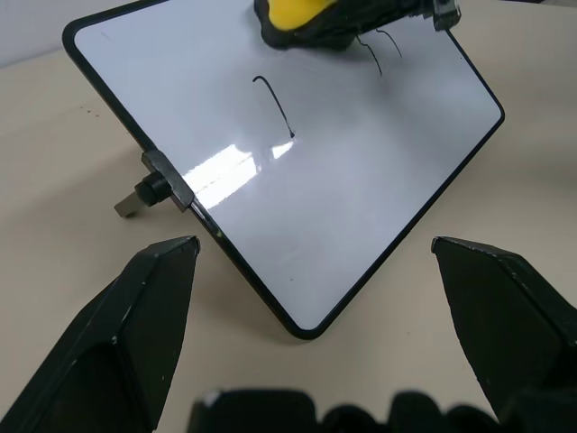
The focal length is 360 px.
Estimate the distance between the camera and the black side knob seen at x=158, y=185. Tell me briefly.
I'd estimate 16.6 centimeters.
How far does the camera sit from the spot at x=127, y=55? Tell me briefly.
It's roughly 17.9 centimeters from the lens.
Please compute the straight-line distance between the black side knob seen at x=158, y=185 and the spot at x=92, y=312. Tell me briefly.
11.1 centimeters or so.
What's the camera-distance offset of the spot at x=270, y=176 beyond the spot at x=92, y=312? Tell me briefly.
Depth difference is 13.4 centimeters.
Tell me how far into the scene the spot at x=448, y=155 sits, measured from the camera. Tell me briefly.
Maybe 26.4 centimeters.
